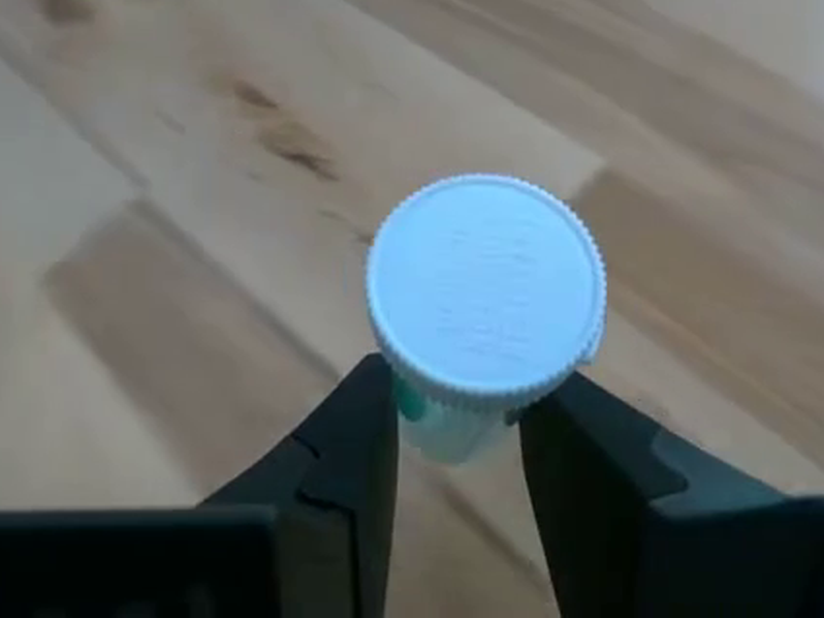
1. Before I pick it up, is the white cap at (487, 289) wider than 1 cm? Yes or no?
yes
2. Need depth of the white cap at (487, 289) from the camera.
The distance between the lens and the white cap at (487, 289) is 7.1 cm.
